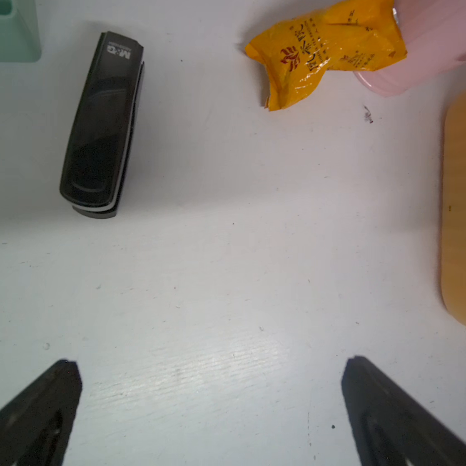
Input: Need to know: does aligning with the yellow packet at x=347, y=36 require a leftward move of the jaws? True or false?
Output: False
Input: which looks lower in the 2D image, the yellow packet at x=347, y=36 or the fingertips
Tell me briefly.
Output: In the 2D image, the fingertips appear lower than the yellow packet at x=347, y=36.
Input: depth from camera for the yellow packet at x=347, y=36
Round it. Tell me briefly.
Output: Estimated at 19 centimetres.
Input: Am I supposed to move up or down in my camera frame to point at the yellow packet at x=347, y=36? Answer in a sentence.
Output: Shift up.
